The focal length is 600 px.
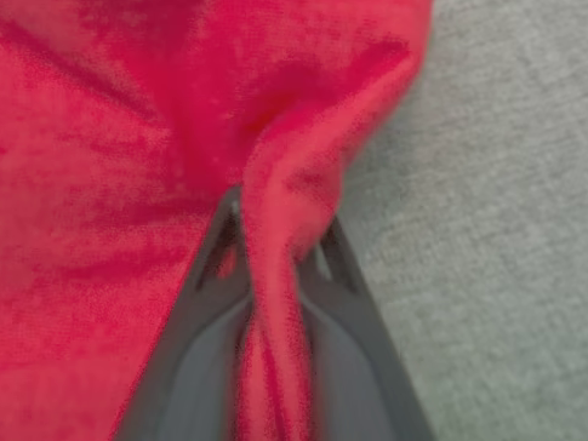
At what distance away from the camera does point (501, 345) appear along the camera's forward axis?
97 millimetres

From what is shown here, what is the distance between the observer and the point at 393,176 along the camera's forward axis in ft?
0.370

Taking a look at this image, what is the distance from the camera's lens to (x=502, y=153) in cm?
11.2

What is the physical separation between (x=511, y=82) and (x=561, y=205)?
1.11 inches

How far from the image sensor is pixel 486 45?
12.4cm

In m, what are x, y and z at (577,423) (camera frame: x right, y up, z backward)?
(0.042, -0.030, -0.091)

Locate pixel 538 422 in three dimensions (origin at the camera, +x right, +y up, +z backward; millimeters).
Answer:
(37, -30, -92)

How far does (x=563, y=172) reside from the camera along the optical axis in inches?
4.30

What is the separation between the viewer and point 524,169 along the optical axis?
0.110 m

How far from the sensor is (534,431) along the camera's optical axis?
91mm

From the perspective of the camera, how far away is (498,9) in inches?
5.04

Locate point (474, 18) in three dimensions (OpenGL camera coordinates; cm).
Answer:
(4.0, 4.4, -12.7)

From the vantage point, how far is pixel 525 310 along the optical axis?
9.9cm
